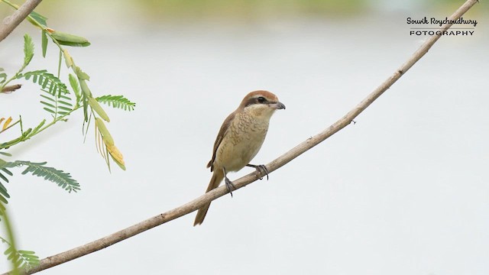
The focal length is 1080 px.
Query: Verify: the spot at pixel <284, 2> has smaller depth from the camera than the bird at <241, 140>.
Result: no
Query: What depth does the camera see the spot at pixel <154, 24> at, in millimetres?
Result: 1500 millimetres
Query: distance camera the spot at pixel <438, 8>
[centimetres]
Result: 143.7 centimetres
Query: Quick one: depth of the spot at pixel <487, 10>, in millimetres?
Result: 1558 millimetres
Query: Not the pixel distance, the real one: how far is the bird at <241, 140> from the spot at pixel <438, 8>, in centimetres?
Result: 41.8 centimetres
